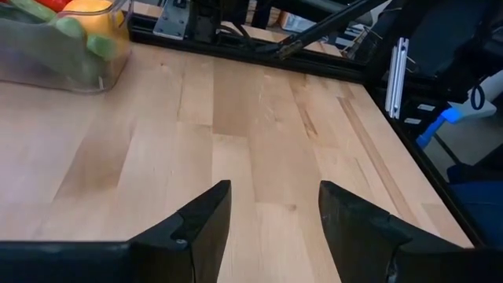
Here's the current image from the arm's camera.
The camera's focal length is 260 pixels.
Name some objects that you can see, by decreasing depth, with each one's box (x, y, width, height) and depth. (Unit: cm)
green toy vegetable: [86, 35, 32, 26], 31.5 cm
clear plastic container: [0, 0, 133, 93], 30.1 cm
green toy vegetable: [54, 17, 32, 22], 28.8 cm

